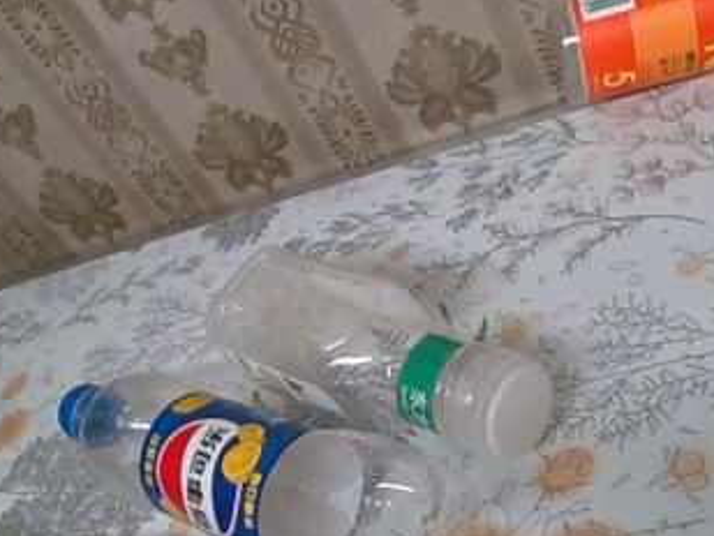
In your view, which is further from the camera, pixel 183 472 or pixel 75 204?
pixel 75 204

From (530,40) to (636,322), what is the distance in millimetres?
202

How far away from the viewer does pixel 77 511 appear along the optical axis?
45.6 cm

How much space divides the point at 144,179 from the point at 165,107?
0.066 meters

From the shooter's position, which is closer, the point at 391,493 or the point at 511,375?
the point at 391,493

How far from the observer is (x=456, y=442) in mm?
341

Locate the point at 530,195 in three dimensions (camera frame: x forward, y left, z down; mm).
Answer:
(463, -87, -36)

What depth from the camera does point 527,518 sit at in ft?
1.090

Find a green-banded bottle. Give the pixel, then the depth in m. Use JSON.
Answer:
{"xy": [382, 352], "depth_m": 0.363}

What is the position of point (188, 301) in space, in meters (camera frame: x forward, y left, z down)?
(0.541, 0.101, 0.021)

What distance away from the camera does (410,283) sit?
459 mm

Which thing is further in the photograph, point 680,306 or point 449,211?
point 449,211

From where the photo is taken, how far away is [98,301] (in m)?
0.592

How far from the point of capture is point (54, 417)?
524mm

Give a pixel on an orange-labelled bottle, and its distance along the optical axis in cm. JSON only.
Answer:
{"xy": [655, 12], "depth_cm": 42.9}

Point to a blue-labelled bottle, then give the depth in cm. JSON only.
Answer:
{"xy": [266, 484], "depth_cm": 32.4}

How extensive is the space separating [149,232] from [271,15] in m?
0.208

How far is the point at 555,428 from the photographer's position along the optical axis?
356mm

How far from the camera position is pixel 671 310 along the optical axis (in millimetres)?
371

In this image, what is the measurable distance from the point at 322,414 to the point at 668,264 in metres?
0.161
